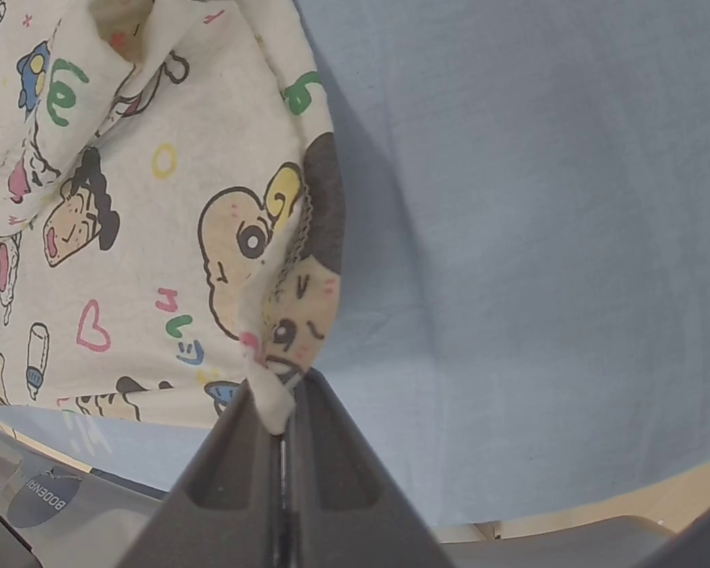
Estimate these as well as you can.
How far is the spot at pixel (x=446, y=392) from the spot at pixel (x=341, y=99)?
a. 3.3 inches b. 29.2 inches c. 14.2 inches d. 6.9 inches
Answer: a.
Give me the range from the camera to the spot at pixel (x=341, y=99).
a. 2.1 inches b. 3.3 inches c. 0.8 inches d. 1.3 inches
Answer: b.
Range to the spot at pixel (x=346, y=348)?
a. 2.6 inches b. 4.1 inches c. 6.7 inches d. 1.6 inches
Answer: b.
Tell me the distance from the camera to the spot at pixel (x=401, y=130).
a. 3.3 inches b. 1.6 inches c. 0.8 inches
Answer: a.
